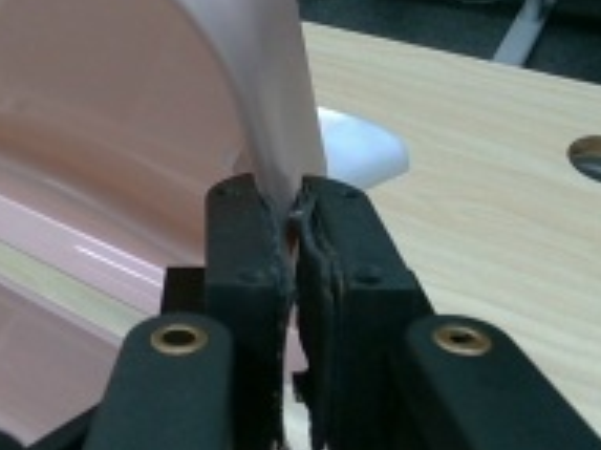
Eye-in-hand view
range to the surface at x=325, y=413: 3 in.
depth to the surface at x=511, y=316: 15 in.
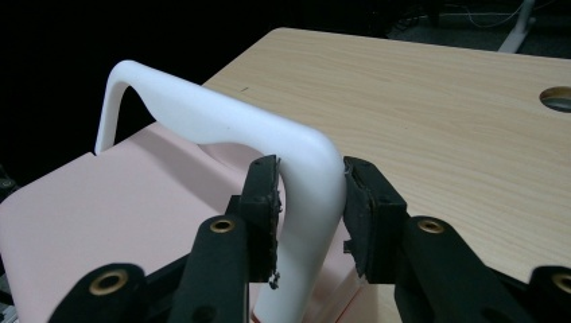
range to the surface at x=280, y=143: 4 in.
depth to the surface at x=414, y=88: 17 in.
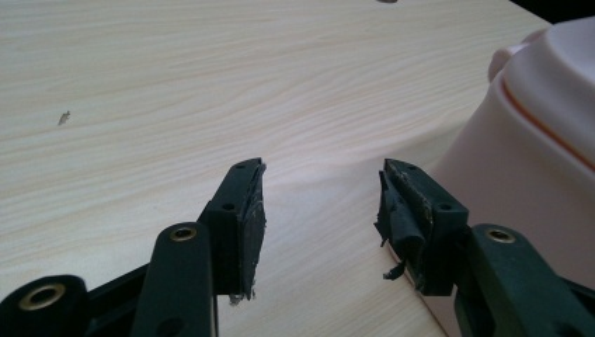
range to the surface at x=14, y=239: 7 in.
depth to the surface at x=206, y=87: 11 in.
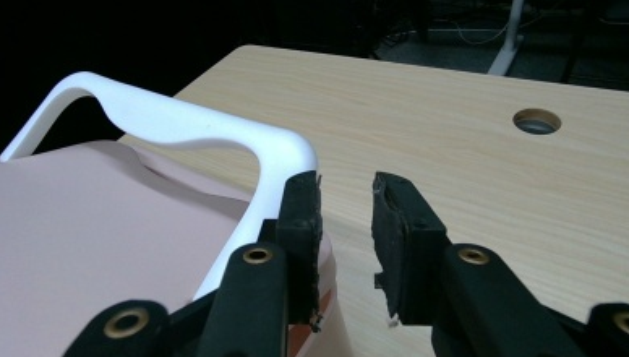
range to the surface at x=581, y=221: 12 in.
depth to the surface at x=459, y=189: 14 in.
